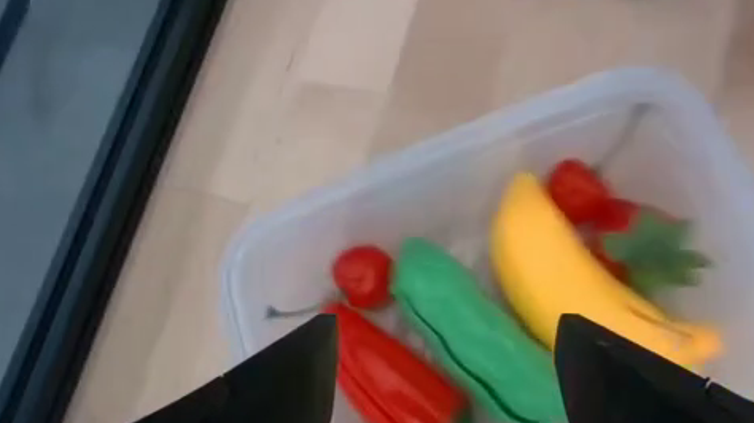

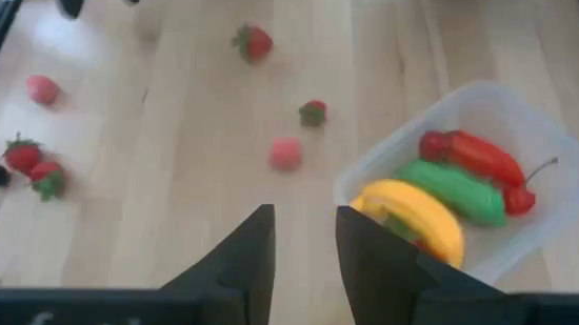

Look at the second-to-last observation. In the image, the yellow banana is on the right.
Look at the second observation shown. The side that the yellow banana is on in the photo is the right.
